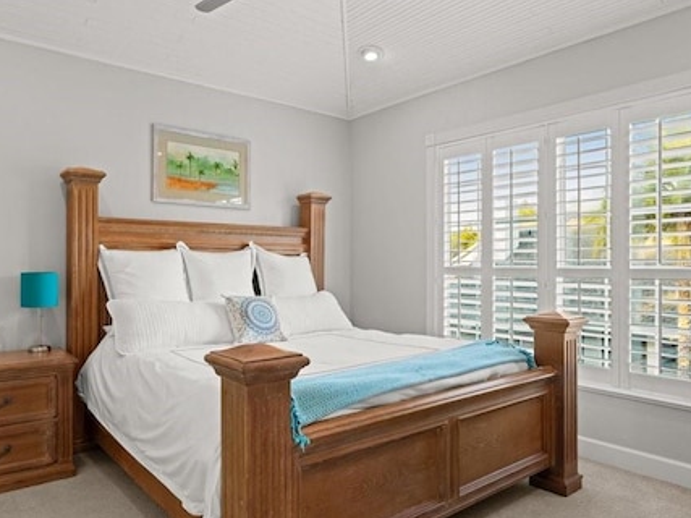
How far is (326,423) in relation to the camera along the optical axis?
2.05 m

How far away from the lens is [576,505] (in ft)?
9.74

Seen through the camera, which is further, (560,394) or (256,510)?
(560,394)

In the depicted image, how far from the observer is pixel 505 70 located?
411cm

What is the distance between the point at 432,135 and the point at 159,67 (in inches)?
87.6

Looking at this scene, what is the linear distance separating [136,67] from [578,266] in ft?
11.0

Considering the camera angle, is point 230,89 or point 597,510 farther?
point 230,89

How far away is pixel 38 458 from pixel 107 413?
479 millimetres

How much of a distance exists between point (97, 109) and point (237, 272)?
1525mm

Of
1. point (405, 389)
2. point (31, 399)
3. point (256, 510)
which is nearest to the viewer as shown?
point (256, 510)

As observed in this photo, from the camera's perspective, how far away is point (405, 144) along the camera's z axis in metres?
4.77

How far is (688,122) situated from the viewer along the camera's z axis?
3.30 m

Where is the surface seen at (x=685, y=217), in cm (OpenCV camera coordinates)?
(188, -24, 330)

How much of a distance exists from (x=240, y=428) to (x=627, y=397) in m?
2.72

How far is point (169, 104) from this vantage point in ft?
13.2

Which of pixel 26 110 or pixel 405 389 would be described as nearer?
pixel 405 389

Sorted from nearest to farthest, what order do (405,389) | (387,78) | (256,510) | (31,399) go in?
1. (256,510)
2. (405,389)
3. (31,399)
4. (387,78)

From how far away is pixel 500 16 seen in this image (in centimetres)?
339

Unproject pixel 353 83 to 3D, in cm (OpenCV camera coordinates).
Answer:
(5, -143, 445)

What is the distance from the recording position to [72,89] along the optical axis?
11.5ft

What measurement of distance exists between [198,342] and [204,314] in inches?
7.5

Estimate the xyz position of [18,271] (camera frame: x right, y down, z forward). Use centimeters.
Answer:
(-210, 8, 328)

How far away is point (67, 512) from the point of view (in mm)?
2582
